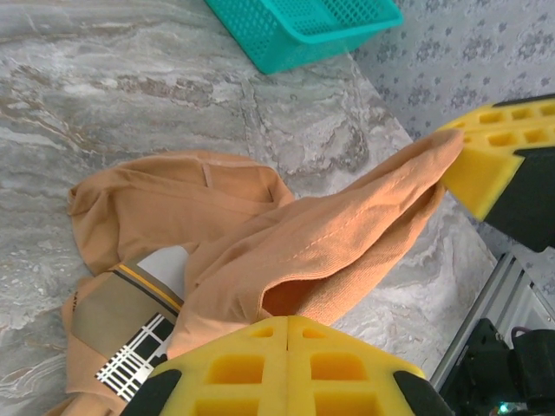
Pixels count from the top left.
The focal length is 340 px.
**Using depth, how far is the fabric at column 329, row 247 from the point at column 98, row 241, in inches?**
9.8 in

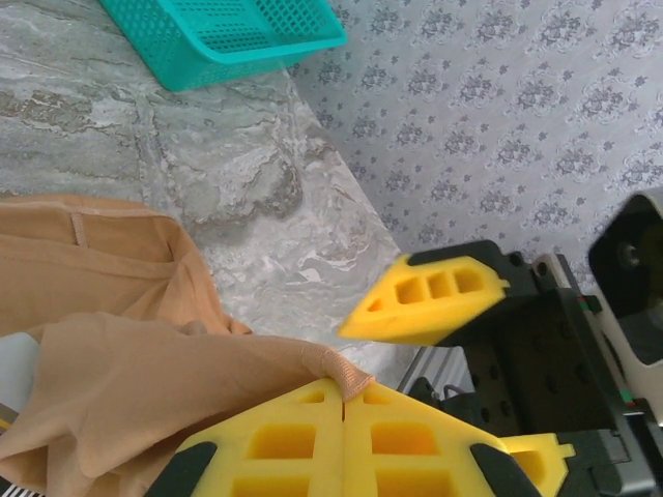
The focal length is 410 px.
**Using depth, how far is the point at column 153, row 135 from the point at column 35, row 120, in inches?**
4.3 in

